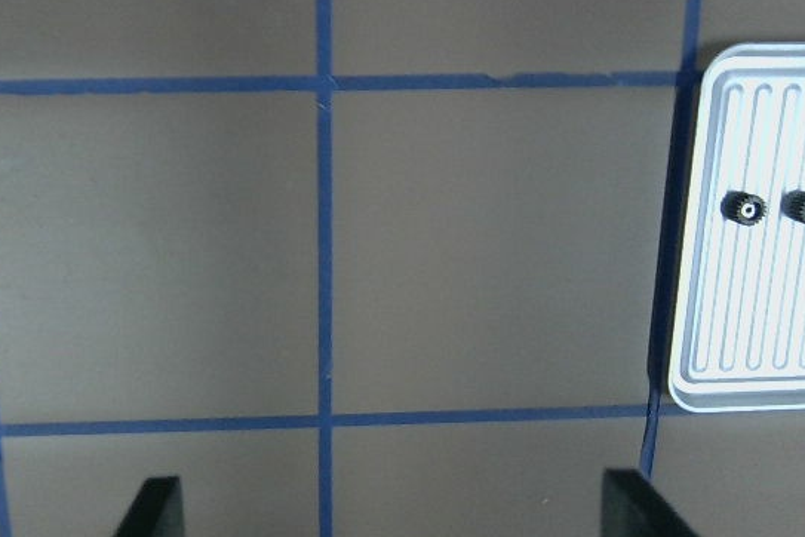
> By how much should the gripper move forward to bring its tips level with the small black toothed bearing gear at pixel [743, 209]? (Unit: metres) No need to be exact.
Something like 0.31 m.
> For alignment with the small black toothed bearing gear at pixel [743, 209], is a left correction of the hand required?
no
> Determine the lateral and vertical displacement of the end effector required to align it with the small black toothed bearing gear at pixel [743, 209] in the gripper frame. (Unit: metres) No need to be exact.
Move 0.26 m right and 0.04 m up.
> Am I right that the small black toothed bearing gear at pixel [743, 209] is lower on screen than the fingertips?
No.
